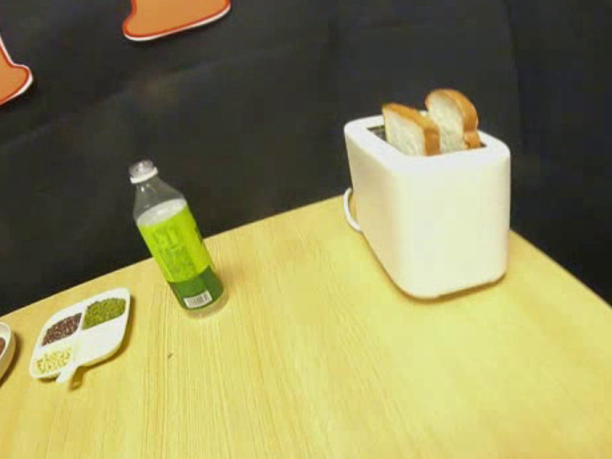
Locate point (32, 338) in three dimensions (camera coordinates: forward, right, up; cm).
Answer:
(54.4, -42.8, -17.2)

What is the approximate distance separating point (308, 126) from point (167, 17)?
311 mm

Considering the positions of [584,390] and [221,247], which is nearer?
[584,390]

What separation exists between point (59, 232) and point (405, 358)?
61.7 cm

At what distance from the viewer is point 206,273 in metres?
0.47

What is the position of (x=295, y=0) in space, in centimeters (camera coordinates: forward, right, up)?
(59.1, -1.7, 42.2)

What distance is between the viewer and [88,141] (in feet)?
2.00

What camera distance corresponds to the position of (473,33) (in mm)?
662

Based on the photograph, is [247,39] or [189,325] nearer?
[189,325]

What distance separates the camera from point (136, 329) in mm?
494

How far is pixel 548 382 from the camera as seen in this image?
27.9 cm

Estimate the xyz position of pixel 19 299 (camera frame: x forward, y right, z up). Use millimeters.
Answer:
(681, -557, -126)

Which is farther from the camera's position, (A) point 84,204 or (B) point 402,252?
(A) point 84,204

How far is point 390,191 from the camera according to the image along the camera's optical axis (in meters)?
0.37

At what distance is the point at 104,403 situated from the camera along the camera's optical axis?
37.8 cm

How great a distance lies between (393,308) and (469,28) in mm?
605

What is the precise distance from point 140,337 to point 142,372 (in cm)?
7.1

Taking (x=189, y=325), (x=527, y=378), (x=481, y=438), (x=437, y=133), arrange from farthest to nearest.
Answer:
1. (x=189, y=325)
2. (x=437, y=133)
3. (x=527, y=378)
4. (x=481, y=438)

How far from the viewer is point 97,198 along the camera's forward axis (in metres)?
0.65

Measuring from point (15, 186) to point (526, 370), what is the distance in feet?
2.54

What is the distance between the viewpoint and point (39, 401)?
1.326ft

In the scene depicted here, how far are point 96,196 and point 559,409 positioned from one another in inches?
27.84

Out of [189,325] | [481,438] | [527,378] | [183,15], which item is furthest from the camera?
[183,15]
